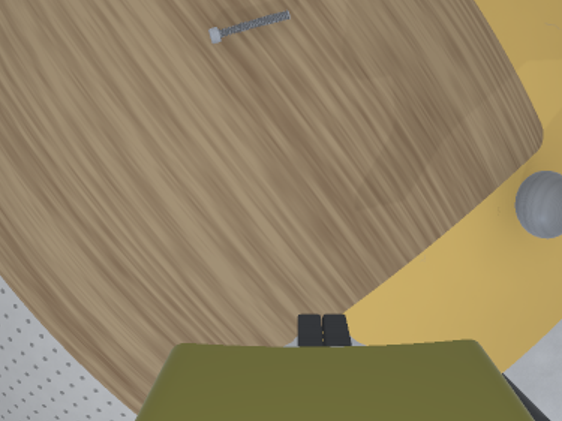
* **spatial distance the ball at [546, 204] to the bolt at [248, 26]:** 0.178 m.
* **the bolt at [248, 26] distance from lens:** 0.168 m.
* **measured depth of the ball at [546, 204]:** 0.172 m.
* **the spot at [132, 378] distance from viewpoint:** 0.207 m.
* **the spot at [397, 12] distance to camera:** 0.177 m.
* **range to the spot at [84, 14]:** 0.163 m.
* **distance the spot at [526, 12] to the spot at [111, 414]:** 1.177 m.
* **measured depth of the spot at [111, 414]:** 0.902 m.
